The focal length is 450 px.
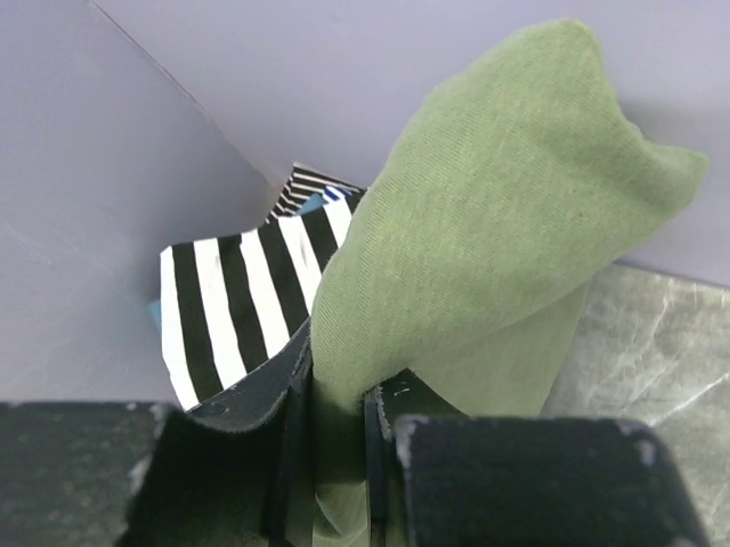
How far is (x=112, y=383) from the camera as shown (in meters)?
0.38

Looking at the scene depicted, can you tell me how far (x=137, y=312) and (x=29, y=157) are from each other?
151mm

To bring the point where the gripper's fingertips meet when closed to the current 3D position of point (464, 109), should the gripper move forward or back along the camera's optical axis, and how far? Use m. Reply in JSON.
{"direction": "back", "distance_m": 0.023}

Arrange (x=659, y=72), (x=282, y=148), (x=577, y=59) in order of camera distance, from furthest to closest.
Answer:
(x=282, y=148)
(x=659, y=72)
(x=577, y=59)

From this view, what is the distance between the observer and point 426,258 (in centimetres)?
10.5

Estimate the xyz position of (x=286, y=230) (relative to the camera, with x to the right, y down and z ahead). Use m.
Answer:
(-0.060, -0.036, 0.349)

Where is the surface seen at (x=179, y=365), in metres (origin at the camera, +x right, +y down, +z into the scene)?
(-0.131, 0.063, 0.317)

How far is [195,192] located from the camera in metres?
0.41

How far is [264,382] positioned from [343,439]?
25 mm

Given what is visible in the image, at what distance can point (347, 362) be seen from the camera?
0.10 metres

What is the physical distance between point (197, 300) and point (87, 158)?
0.413ft

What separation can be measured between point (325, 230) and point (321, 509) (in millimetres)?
253

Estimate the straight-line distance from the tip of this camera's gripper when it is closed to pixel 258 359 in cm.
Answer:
19.3

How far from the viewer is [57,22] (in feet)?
0.90

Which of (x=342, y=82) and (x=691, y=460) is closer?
(x=342, y=82)

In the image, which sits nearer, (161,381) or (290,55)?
(290,55)

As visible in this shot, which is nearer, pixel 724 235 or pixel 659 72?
pixel 659 72

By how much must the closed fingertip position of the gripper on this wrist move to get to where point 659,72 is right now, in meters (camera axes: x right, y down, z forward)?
(0.130, -0.103, 0.035)

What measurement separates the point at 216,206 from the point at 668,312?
405mm

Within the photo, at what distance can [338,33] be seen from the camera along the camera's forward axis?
0.766 feet

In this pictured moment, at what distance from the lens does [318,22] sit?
0.757ft

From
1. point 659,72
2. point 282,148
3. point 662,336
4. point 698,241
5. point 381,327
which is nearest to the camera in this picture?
point 381,327

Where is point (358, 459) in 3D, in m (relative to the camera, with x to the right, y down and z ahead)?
(-0.001, 0.043, 0.104)

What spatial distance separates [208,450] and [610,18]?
0.20 metres

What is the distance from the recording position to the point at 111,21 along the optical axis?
0.992 feet

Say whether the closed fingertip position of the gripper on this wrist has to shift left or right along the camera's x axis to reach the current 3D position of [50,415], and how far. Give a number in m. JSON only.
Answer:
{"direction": "left", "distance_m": 0.018}

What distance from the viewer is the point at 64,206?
0.31 metres
